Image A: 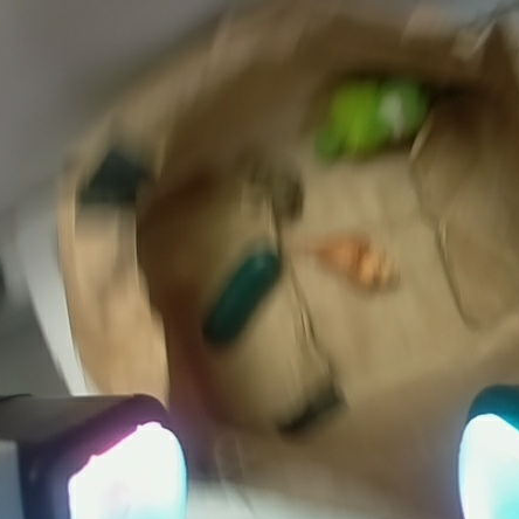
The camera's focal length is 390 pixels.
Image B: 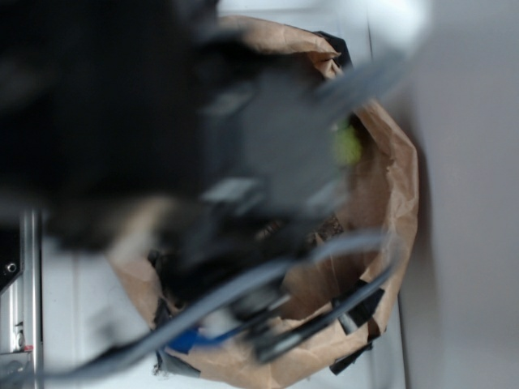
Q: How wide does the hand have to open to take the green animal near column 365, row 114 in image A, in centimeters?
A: Around 4.3 cm across.
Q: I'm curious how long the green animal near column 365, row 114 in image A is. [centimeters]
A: 6.3 cm, roughly.
